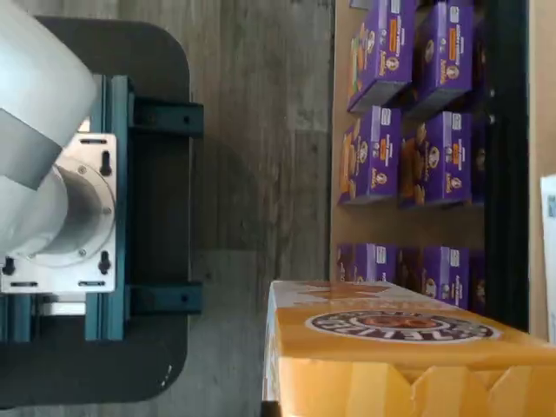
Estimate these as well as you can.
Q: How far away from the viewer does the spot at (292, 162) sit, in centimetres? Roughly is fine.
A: 108
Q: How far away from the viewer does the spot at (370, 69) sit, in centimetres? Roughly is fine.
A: 87
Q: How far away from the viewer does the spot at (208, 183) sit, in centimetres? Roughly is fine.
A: 106
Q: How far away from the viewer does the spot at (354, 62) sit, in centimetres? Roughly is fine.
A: 99
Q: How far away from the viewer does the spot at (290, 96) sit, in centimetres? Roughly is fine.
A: 109
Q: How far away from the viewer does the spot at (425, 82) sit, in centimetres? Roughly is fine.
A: 90
